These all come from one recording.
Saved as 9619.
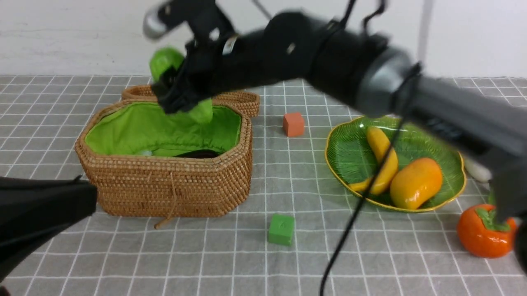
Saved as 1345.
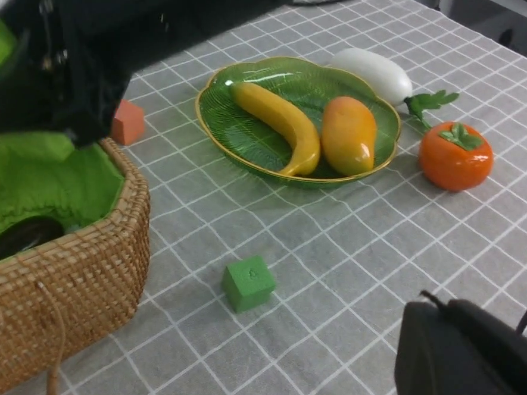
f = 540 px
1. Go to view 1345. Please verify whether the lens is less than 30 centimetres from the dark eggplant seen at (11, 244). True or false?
False.
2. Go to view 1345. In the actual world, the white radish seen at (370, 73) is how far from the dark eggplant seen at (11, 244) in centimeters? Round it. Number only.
55
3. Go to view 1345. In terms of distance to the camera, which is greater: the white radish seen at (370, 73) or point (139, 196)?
white radish seen at (370, 73)
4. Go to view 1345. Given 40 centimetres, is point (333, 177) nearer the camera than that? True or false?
False.
